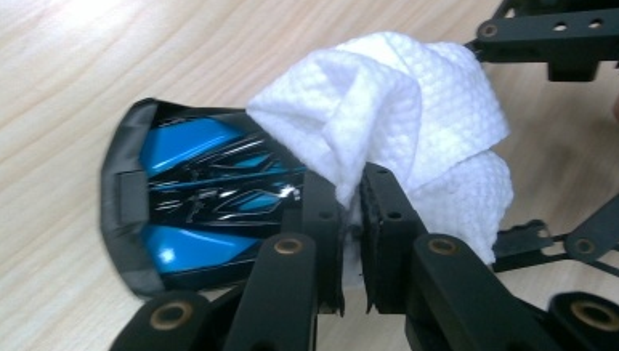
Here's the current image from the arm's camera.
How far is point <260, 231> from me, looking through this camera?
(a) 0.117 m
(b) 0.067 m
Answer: a
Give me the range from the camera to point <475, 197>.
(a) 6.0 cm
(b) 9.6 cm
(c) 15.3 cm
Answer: b
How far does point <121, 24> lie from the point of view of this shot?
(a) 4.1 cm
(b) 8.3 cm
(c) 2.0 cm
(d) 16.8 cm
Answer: d
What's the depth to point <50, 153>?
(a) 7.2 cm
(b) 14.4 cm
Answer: b
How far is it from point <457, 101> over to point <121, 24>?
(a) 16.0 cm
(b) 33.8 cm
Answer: a
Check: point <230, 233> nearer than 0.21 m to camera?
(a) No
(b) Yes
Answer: b
